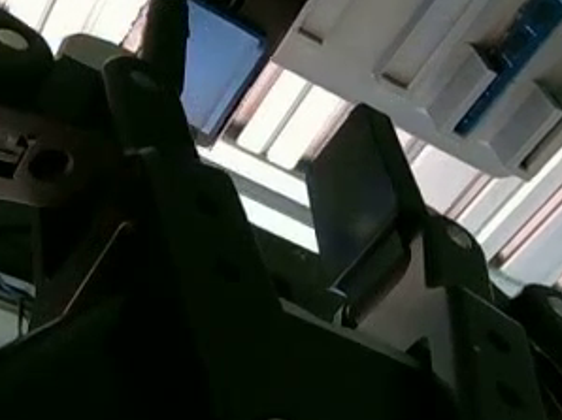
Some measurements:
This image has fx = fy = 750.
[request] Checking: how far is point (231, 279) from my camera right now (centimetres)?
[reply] 8.0 cm.
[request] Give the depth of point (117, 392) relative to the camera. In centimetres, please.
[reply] 7.1 cm.
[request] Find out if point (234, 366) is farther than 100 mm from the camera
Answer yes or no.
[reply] No.
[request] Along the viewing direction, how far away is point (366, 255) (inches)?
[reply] 5.1 in.
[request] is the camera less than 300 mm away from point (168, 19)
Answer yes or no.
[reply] Yes.
